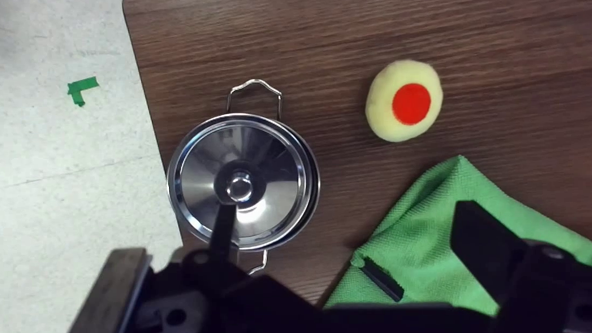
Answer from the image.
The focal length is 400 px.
<question>Guess how far the spot at pixel column 242, row 154 is from the lens. (Unit: inches) Leave out the unit.</question>
<answer>9.8</answer>
<question>whats closer to the camera the spot at pixel column 453, row 120 or the spot at pixel column 3, row 164</question>
<answer>spot at pixel column 453, row 120</answer>
<question>What's the distance to the spot at pixel column 25, row 251 from the camera position? (Unit: inches) Leave out the unit.</question>
<answer>39.9</answer>
